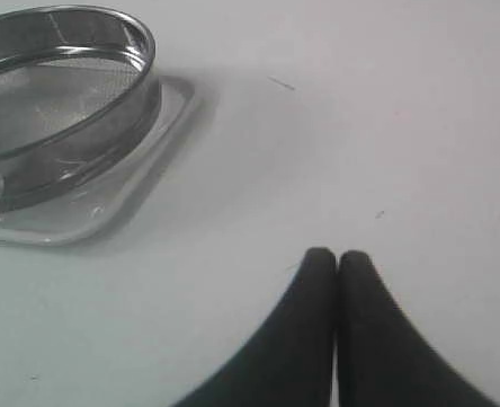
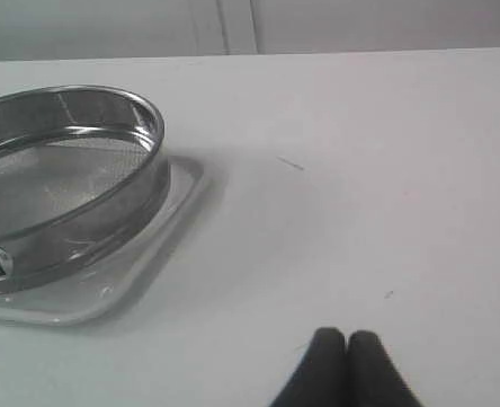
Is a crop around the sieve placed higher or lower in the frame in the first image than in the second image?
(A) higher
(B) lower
(A) higher
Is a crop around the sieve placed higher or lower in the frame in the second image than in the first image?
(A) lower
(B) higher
(A) lower
